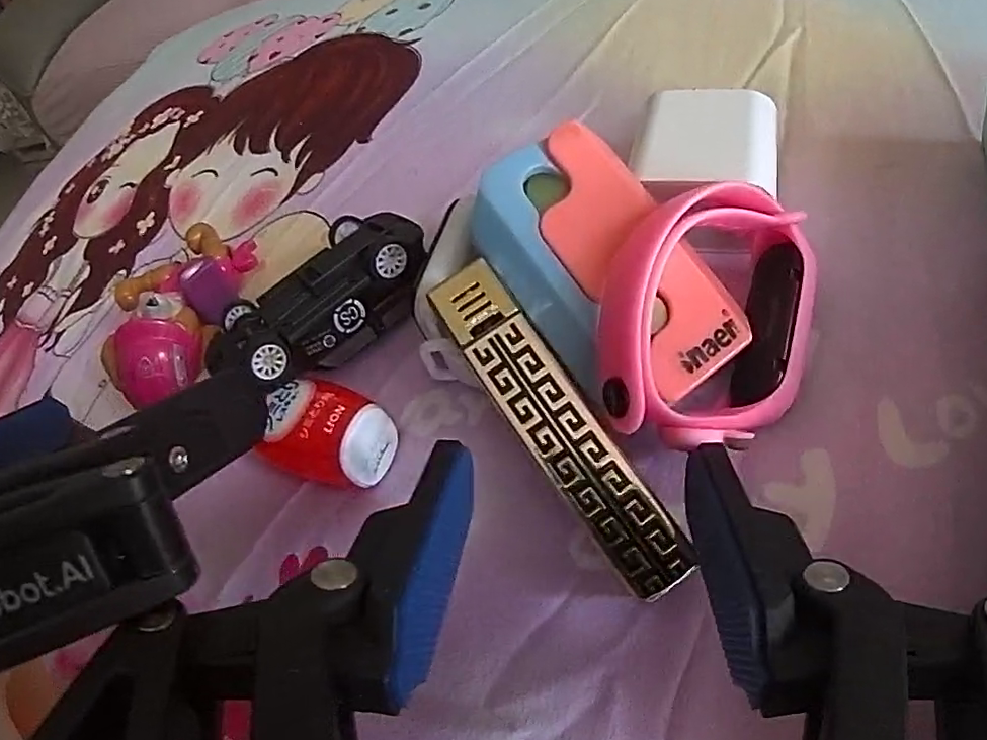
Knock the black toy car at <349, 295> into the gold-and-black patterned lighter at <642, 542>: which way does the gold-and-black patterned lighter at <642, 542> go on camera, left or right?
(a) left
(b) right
(b) right
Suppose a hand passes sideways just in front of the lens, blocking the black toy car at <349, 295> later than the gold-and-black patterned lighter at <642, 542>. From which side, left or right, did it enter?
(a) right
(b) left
(a) right
